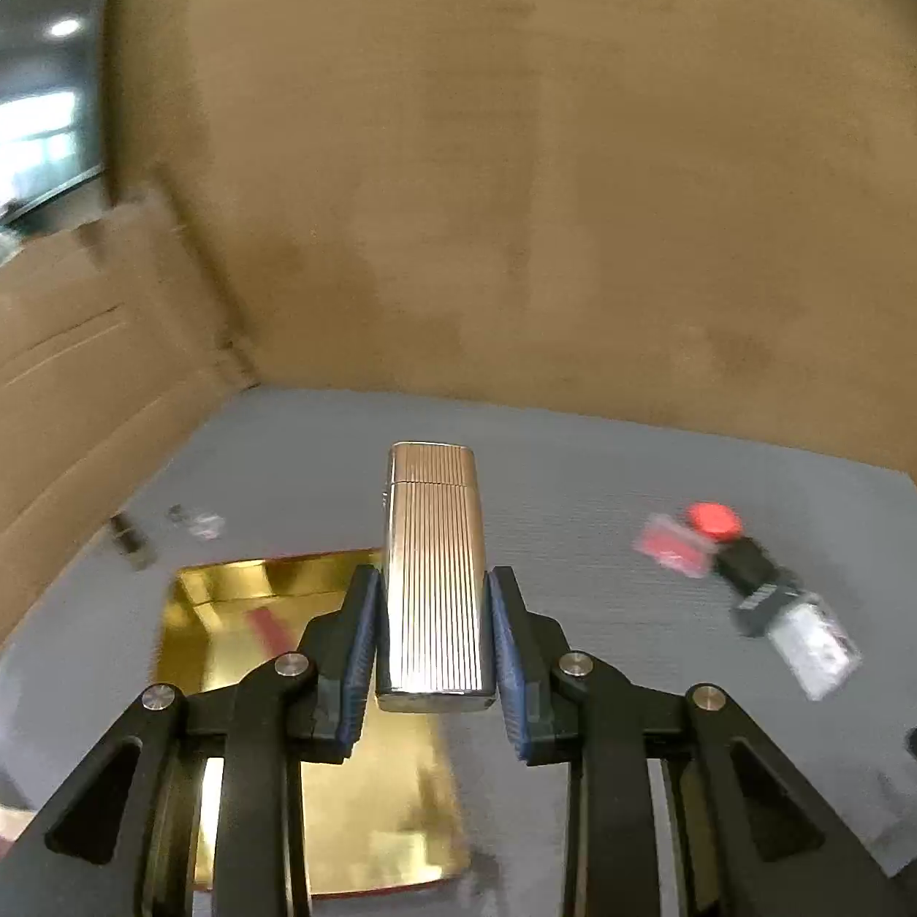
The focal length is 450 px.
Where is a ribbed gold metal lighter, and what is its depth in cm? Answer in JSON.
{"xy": [433, 552], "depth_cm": 11.7}
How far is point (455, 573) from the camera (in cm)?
11.3
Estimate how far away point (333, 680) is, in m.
0.08
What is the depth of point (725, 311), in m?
0.44
